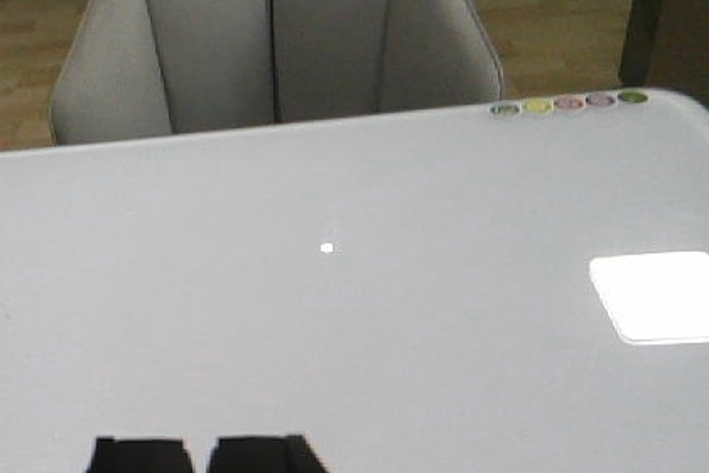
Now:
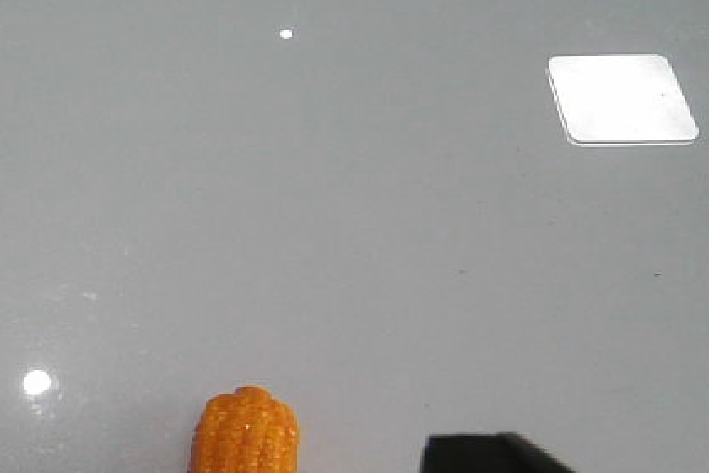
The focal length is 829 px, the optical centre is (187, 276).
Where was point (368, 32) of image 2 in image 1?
[408, 251]
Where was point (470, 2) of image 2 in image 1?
[502, 215]
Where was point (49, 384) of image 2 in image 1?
out of view
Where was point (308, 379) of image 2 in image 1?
out of view
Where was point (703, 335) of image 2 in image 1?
out of view
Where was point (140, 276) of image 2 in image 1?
out of view
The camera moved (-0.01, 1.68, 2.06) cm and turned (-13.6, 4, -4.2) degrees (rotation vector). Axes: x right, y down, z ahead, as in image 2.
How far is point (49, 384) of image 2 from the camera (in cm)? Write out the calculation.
Match in image 1: out of view, so can't triangulate
Depth ≈ 41.9 cm
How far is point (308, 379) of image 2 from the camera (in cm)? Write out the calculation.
Match in image 1: out of view, so can't triangulate
Depth ≈ 41.3 cm
